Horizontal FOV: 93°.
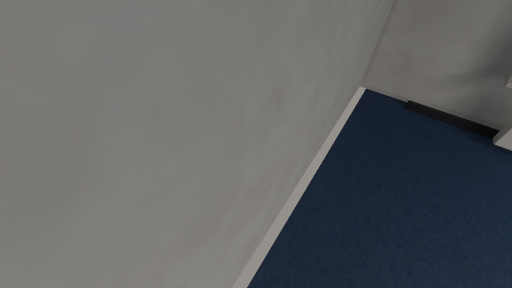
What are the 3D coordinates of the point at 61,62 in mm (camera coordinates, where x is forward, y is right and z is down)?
(329, -260, -109)

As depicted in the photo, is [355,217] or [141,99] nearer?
[141,99]

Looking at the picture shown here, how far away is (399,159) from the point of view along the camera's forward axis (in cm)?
290.5

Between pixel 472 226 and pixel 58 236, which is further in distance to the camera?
pixel 472 226

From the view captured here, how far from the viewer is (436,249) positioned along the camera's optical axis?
2.211m

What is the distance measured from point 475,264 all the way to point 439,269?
0.339 m

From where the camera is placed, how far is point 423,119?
3393 mm

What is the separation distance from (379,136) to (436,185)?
0.821m

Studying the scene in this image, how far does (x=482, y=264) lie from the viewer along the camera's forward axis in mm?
2132

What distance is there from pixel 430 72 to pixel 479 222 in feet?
6.259

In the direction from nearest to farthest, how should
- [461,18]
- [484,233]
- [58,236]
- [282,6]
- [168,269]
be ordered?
[58,236] → [282,6] → [168,269] → [484,233] → [461,18]

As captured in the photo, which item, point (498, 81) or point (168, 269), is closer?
point (168, 269)

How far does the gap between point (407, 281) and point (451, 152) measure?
180.9 cm

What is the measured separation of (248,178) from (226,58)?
2.208 ft

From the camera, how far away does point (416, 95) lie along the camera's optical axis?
3.513 m

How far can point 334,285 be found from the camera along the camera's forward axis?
2.000 m

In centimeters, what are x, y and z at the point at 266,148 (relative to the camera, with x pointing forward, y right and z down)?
(122.4, 5.2, 2.2)

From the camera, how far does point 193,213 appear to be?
84.6cm

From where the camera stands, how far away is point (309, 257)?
214.2 cm

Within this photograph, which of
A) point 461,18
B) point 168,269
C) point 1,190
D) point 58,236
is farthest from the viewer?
point 461,18

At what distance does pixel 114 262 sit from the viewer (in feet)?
1.962

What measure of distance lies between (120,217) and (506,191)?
3.661 meters

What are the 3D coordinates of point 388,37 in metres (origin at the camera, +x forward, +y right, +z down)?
(3.256, 1.754, -1.410)
